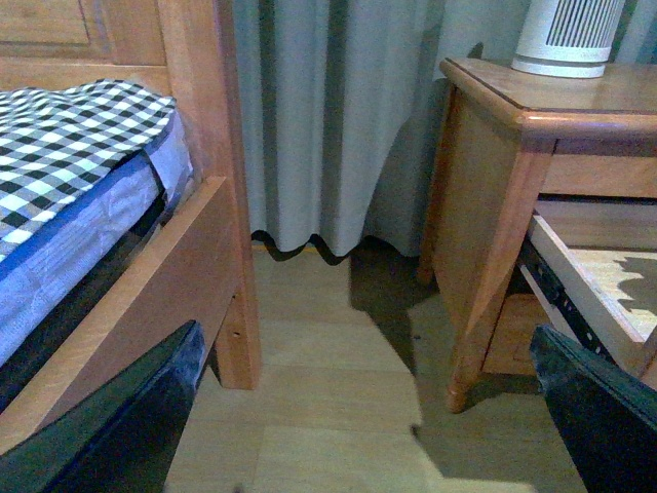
> distance camera the checked mattress at <72, 135>
Give it in centimetres. Number only.
29.9
> What depth does the camera see pixel <15, 353> at, in centimetres? Number only.
22.4
> Which sits further from the lens, pixel <408, 206> or pixel <116, 131>?
pixel <408, 206>
> Which is farther out, pixel <512, 165> or pixel <537, 69>?
pixel <537, 69>
> please estimate depth for pixel <147, 174>
Give it in centimetres. Number only.
34.9
> how far away is pixel <224, 289> from the camera in this shot
Give it in centimetres. Number only.
48.4
